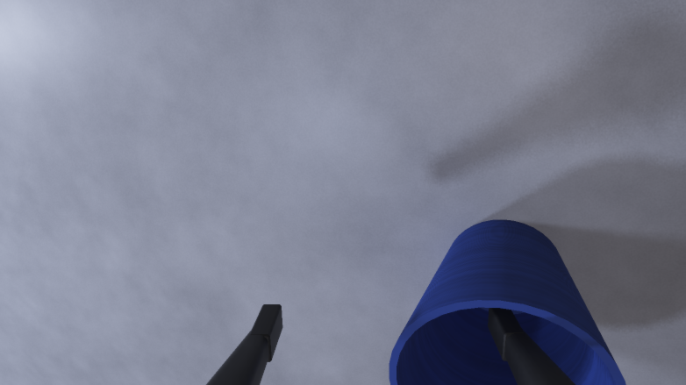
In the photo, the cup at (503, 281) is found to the right of the gripper.
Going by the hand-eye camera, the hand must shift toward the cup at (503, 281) up.
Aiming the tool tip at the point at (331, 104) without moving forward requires 2.5 centimeters to the left and 7.1 centimeters up.
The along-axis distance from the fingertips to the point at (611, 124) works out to 4.3 centimeters.
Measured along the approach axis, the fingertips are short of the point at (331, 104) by 7.8 centimeters.
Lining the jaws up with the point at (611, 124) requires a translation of 9.8 centimeters to the right and 6.5 centimeters up.
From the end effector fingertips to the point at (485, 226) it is 7.7 centimeters.
